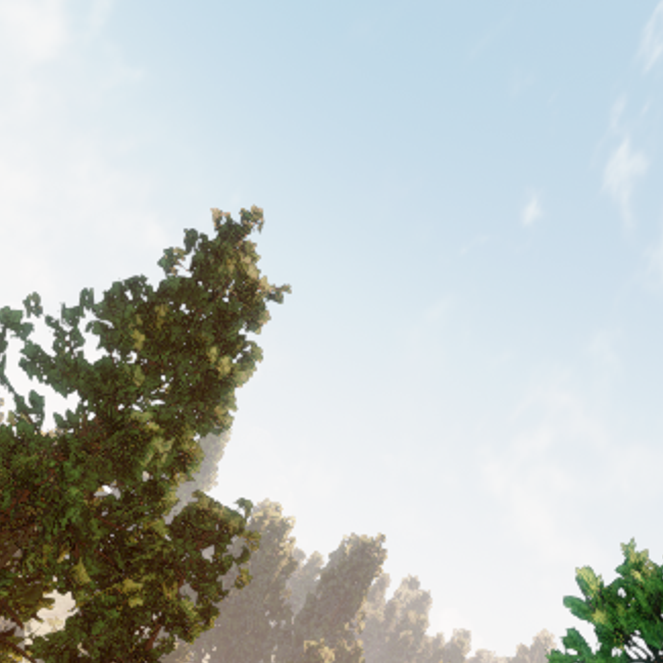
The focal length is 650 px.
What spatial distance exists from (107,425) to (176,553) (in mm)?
7397

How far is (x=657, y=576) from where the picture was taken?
3031mm

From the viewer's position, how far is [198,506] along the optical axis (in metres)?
34.9

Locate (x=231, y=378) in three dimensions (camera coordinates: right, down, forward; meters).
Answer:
(-5.06, 2.80, 34.38)

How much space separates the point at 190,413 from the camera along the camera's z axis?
39.6 meters

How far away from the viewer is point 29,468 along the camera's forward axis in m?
27.2

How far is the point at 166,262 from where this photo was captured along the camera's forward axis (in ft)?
124

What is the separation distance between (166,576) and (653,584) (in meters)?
32.8

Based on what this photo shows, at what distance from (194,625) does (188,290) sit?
17.4 metres

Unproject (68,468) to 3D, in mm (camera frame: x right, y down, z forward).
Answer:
(-10498, 5800, 26838)

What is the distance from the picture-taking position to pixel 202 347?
33638 mm

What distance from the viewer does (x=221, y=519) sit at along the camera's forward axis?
35134mm

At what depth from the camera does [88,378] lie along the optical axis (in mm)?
32325

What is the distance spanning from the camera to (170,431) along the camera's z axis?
33.2m

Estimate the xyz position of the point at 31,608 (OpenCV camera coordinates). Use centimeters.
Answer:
(-1715, 1633, 3746)

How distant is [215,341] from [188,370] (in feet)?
9.30
